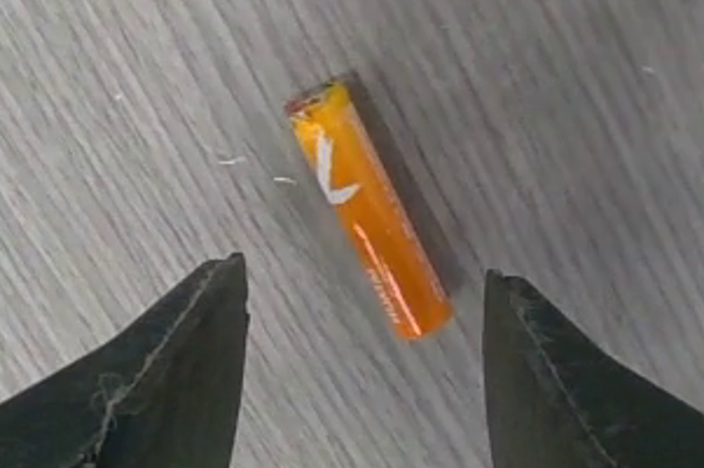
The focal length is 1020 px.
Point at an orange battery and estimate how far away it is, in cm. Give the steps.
Pixel: (356, 186)
Edges: (312, 91), (427, 332)
Apparent span = √((427 - 312)² + (332 - 91)²) = 267 px
Actual span ≈ 4.4 cm
Distance from the camera = focal length × actual span / apparent span = 1020 × 4.4 / 267 = 16.8 cm
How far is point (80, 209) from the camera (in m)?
0.18
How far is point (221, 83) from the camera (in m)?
0.17
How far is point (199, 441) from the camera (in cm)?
11.0
